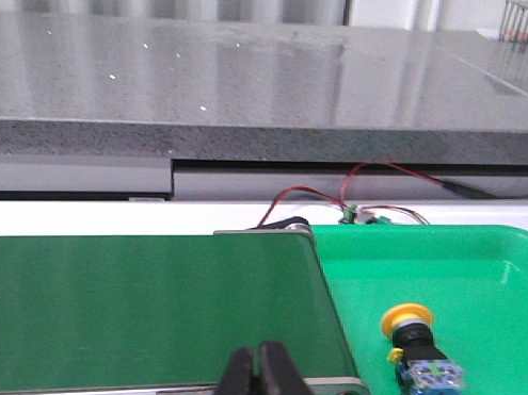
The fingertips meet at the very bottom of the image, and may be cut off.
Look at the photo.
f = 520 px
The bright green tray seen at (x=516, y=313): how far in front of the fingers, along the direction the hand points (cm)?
roughly 29.6 cm
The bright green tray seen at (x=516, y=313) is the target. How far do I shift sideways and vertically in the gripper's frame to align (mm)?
right 214 mm, down 139 mm
